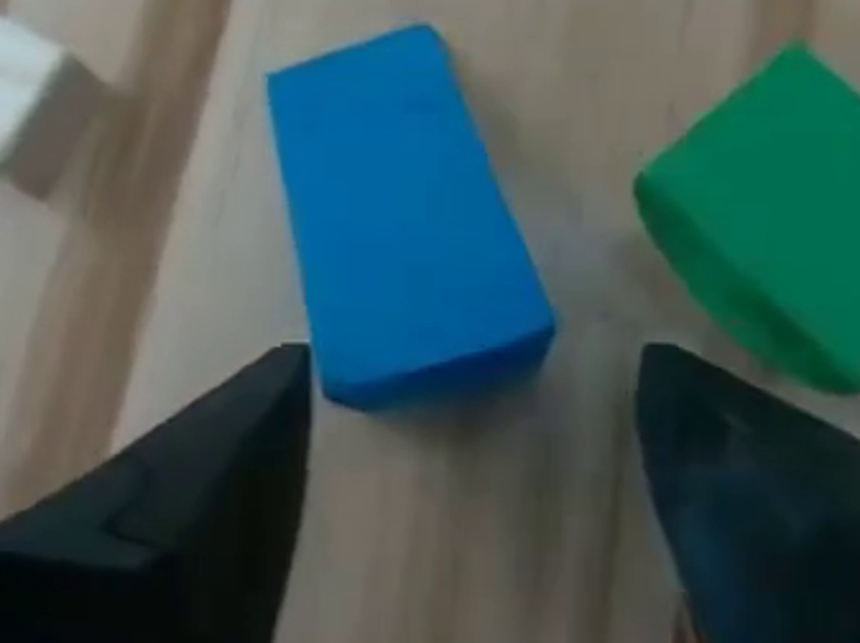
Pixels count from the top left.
Prompt: The gripper is over the blue bar block at [404, 248] and must go to the green block at [822, 248]. Which way across the image should it move, left or right?
Response: right

Prompt: Suppose the image is cut in two down the middle and only the left piece is saved. Is the green block at [822, 248] in the saved piece?
Response: no

